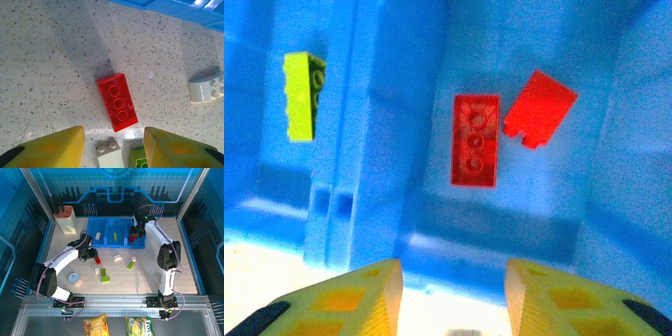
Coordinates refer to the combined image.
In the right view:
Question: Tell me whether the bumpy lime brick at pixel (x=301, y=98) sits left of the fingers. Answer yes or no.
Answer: yes

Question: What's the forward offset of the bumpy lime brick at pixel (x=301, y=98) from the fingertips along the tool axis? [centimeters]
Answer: 13.3

